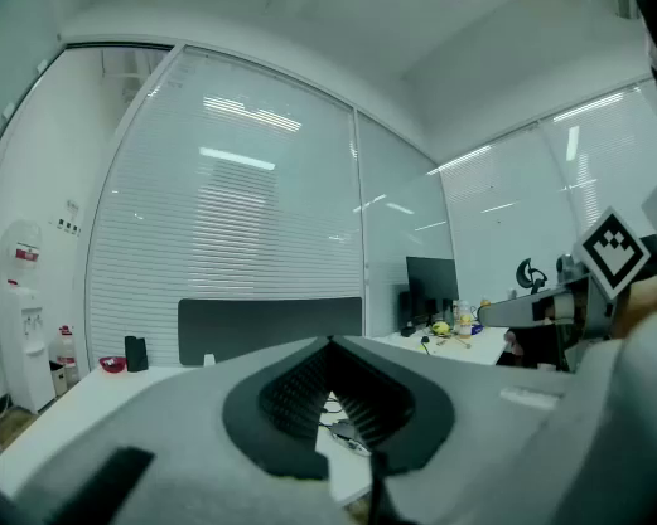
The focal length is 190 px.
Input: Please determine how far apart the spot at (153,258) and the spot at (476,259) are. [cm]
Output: 221 cm
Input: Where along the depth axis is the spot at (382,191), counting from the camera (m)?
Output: 1.19 m
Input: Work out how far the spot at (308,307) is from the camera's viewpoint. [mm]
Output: 788 mm
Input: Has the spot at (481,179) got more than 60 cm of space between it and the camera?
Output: Yes
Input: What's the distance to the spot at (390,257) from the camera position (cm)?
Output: 116 cm
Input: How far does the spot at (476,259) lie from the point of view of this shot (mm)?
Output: 1524 mm
